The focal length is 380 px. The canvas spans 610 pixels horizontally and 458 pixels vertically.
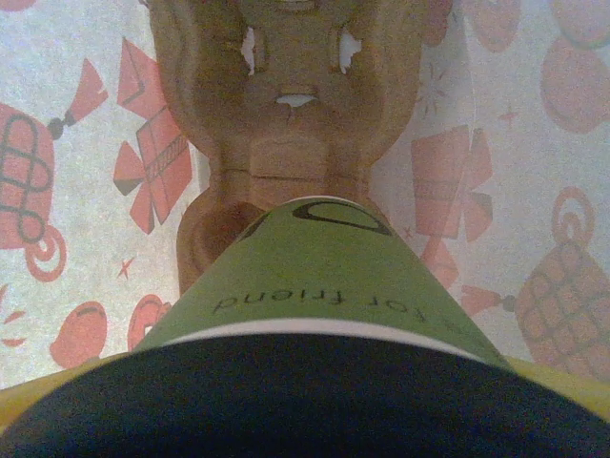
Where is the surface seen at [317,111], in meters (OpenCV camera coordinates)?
(0.008, -0.057, 0.179)

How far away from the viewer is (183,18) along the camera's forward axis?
0.480ft

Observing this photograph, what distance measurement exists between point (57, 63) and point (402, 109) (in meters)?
0.120

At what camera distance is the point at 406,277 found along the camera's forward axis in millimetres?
75

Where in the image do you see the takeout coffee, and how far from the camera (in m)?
(315,266), 0.072 m

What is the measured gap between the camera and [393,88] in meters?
0.150

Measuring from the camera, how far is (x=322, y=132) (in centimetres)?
16.3

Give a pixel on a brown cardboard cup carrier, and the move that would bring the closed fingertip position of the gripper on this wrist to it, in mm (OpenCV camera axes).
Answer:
(287, 115), offset (-8, -89, 83)

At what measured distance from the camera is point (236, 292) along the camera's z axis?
6.6cm

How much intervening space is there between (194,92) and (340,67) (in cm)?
7.4

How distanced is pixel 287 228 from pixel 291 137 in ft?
0.254

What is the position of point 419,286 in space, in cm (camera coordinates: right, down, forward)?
(2.3, 1.1, 7.3)

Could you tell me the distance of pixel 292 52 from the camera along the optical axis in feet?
0.607

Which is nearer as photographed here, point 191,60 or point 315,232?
point 315,232

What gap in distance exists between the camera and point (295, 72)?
0.616 feet

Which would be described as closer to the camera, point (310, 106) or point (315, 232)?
point (315, 232)

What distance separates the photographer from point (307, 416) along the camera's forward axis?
0.145ft

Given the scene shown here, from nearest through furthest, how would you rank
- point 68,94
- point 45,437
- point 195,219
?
point 45,437, point 68,94, point 195,219

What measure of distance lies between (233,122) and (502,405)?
156mm
